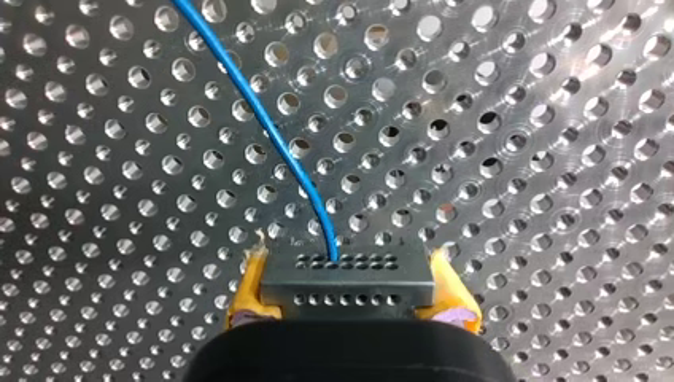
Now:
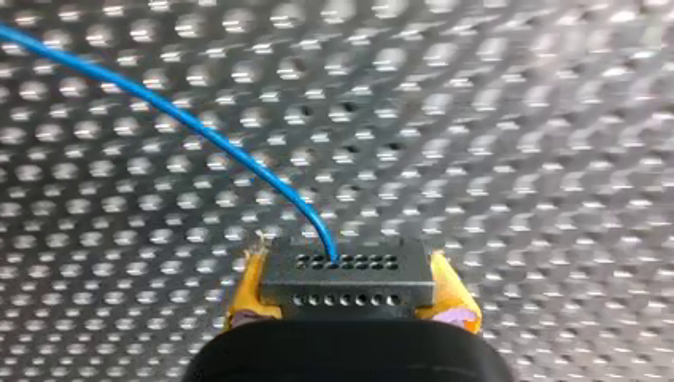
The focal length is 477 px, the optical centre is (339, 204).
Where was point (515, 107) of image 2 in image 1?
out of view
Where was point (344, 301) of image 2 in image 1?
moved
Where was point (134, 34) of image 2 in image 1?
[474, 20]
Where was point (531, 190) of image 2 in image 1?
out of view
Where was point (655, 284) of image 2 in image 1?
out of view
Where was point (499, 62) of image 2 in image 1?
out of view
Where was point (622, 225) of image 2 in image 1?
out of view
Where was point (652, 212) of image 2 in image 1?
out of view
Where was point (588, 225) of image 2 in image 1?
out of view
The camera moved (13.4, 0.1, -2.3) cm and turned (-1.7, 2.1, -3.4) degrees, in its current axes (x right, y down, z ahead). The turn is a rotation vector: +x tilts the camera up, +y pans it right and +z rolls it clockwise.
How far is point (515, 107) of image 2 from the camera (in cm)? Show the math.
Match in image 1: out of view, so can't triangulate
Depth by eye: about 20.1 cm
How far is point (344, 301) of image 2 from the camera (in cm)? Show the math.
Match in image 1: it moved, so can't triangulate
Depth by eye: about 11.6 cm
